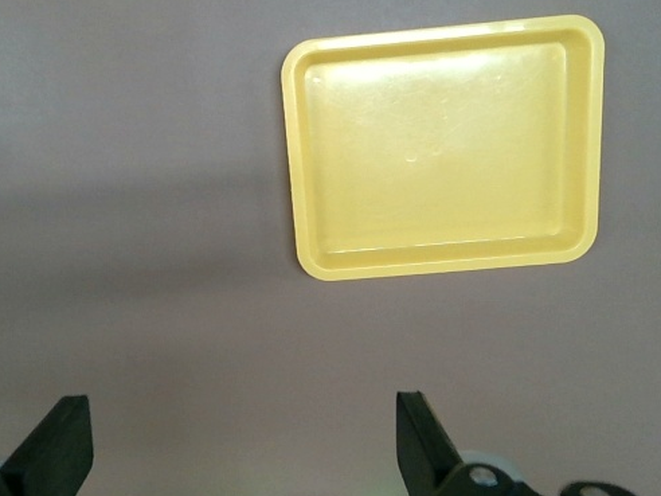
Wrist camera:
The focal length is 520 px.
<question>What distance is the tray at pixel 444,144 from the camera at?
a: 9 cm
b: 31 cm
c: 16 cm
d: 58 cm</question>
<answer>d</answer>
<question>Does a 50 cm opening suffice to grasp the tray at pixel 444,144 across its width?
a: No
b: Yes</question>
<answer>b</answer>
